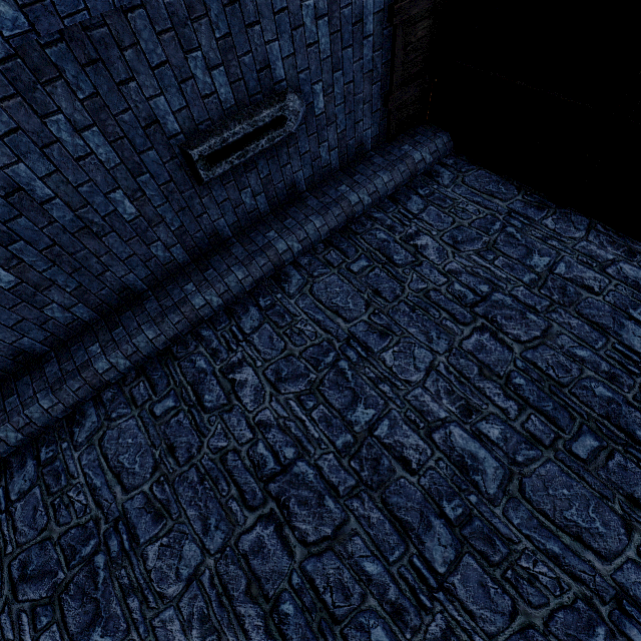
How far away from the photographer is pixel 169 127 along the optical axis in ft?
11.9

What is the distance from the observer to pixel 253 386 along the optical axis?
423 centimetres

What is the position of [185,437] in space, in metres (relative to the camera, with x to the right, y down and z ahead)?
(-1.68, 1.46, 4.00)

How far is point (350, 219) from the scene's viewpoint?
545 cm

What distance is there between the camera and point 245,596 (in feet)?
10.3

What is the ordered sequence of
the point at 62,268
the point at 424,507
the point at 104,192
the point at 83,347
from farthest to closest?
the point at 83,347 → the point at 62,268 → the point at 104,192 → the point at 424,507

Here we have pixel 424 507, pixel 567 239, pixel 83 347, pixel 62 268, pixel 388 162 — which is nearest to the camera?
pixel 424 507

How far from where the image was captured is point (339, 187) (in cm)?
548

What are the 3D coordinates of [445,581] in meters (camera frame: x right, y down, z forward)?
(1.18, 2.46, 3.02)

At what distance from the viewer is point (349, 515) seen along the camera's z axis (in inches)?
133

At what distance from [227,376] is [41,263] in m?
2.50

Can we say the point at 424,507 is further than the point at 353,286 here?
No

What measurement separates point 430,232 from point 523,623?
4.72m

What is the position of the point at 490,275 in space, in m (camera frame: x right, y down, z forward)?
(2.46, -0.65, 4.64)

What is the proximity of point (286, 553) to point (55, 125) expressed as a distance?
4.74m

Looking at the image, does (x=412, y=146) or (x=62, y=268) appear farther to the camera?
(x=412, y=146)

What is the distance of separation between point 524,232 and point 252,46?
4.49 m

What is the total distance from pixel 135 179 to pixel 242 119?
1.49 metres

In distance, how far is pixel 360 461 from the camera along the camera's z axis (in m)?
3.63

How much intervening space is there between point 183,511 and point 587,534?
4.12m

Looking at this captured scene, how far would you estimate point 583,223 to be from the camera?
4906 millimetres

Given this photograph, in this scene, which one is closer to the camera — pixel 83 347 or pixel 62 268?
pixel 62 268

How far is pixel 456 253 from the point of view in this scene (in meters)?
4.91
